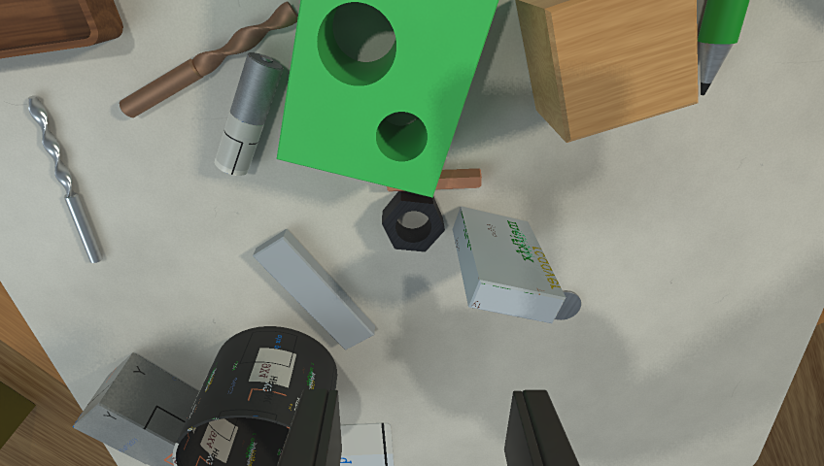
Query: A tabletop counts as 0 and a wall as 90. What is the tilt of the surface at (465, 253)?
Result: 90°.
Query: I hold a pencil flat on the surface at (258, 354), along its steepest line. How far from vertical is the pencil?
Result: 1°.
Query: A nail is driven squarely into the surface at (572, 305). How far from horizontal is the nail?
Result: 90°.
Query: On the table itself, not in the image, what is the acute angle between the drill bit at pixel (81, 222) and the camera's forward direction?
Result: 3°.
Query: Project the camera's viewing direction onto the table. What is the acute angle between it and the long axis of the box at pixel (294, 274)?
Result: 30°.
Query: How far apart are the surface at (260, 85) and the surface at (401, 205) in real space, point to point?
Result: 7.6 cm.
